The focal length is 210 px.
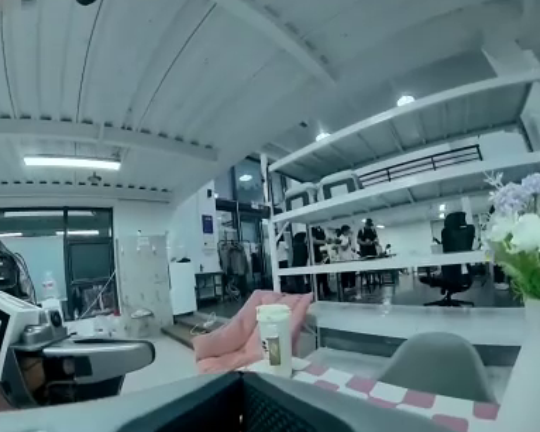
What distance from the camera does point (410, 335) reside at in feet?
3.147

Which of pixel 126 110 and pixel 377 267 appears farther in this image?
pixel 126 110

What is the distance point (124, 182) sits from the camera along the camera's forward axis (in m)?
3.646

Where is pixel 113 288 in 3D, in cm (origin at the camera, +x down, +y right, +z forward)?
(130.0, -306.5, 334.5)

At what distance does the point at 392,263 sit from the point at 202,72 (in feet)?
7.338

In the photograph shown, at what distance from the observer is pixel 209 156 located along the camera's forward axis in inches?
125.13

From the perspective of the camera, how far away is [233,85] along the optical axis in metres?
2.147

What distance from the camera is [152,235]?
368.7cm

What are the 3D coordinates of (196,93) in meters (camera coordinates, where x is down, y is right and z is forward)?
(-1.334, -0.737, 2.148)

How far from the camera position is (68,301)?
2.669m

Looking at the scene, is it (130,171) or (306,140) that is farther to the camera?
(306,140)

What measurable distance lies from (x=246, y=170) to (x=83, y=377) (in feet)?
22.472

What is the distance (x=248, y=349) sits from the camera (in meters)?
1.345

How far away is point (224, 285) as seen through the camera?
15.839 feet

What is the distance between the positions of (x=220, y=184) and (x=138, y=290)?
358.0 centimetres

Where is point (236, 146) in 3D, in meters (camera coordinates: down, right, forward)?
(-1.001, -0.462, 3.042)

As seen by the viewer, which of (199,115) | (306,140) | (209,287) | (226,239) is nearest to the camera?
(199,115)

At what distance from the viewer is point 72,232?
10.241 feet

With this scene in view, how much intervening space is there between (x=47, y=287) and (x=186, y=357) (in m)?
2.670

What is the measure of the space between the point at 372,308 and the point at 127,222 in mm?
4355

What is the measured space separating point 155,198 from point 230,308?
282.5 centimetres

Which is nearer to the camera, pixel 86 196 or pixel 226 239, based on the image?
pixel 86 196

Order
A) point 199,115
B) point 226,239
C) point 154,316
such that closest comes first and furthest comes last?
1. point 199,115
2. point 154,316
3. point 226,239
